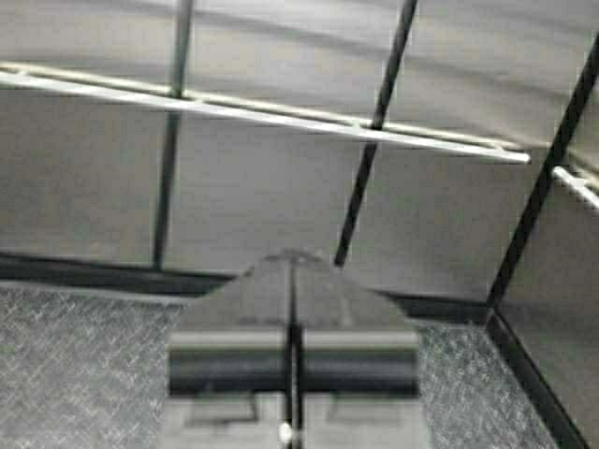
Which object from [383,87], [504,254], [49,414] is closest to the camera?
[49,414]

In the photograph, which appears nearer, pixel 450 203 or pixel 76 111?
pixel 76 111

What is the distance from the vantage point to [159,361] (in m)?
1.657

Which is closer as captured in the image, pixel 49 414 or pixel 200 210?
pixel 49 414

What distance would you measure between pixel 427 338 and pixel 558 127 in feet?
2.437

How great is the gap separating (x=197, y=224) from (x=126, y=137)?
31.5 cm

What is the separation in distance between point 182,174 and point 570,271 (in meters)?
1.096

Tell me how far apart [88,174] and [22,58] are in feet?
1.071

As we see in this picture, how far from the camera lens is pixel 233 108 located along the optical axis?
5.190 ft

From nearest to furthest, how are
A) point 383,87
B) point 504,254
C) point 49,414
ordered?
point 49,414
point 383,87
point 504,254

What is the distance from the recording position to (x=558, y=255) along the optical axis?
1.769 m

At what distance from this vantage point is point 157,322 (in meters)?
1.805

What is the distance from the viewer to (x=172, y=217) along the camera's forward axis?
1763 millimetres

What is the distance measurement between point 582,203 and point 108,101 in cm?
128.5

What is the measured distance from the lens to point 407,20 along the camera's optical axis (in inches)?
61.84

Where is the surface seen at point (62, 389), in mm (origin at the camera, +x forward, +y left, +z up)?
(1513, 582, -356)

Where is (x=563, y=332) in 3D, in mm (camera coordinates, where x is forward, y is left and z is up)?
(1707, -719, -245)

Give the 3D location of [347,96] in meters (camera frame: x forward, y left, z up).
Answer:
(1.652, -0.122, 0.390)

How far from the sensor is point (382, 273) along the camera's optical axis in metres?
1.954

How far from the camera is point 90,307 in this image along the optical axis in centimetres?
180.0

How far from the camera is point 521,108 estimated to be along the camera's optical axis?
1.734 meters

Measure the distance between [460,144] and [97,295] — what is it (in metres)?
1.143
